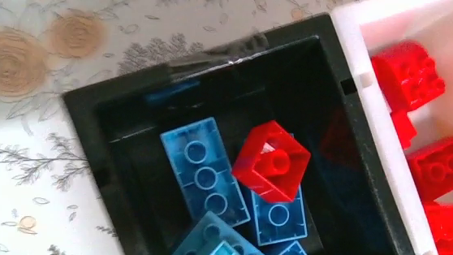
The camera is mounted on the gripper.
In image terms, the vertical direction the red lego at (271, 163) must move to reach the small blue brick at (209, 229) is down.
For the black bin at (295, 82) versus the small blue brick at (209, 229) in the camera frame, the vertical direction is up.
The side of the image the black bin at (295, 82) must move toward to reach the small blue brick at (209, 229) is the left.
